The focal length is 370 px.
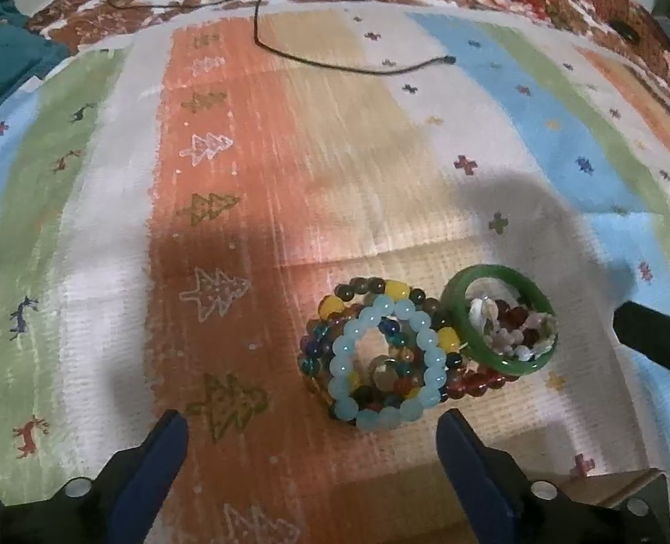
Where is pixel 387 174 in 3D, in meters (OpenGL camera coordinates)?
(0.038, 0.070, -0.255)

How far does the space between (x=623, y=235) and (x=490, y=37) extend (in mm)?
354

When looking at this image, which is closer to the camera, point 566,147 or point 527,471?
point 527,471

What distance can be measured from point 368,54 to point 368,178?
19.6cm

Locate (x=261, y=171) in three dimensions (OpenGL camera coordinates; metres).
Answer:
(-0.051, 0.072, -0.251)

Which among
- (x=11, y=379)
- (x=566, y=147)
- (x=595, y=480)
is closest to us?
(x=595, y=480)

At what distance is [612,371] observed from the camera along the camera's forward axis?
18.8cm

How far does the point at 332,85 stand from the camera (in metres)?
0.311

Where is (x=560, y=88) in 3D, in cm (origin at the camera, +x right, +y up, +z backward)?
(29.1, 24.7, -36.8)

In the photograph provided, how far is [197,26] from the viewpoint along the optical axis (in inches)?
15.10

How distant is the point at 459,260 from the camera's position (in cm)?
22.4

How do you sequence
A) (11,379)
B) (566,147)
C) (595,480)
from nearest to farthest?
(595,480)
(11,379)
(566,147)

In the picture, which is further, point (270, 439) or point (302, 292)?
point (302, 292)

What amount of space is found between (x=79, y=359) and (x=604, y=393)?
0.327 meters

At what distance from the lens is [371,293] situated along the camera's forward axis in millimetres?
206

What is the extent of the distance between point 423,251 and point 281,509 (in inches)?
6.57

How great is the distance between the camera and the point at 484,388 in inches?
7.25

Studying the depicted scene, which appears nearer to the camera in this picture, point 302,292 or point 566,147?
point 302,292

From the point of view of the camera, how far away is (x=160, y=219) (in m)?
0.225

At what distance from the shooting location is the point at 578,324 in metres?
0.205

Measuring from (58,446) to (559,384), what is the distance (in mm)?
300

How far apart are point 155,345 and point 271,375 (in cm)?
6.8

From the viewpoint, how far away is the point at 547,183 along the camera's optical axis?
0.866 feet
